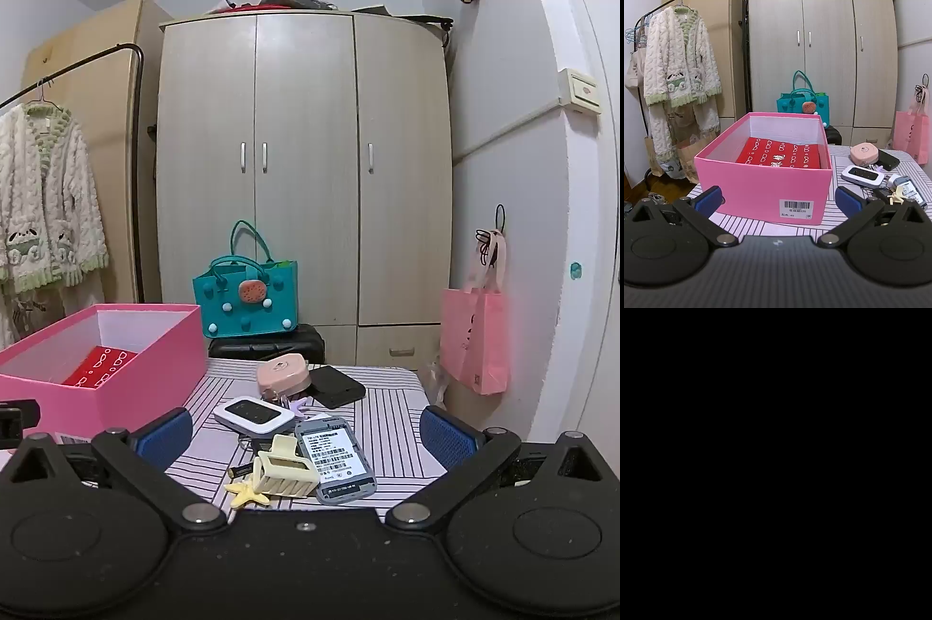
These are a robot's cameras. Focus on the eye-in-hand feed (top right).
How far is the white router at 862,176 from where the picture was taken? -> around 14.2 in
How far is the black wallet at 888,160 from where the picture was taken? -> around 16.6 in
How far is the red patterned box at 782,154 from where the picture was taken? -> around 18.0 in
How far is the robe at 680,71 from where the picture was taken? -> around 32.1 in
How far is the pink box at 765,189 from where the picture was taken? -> around 9.7 in
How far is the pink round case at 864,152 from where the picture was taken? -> around 16.9 in
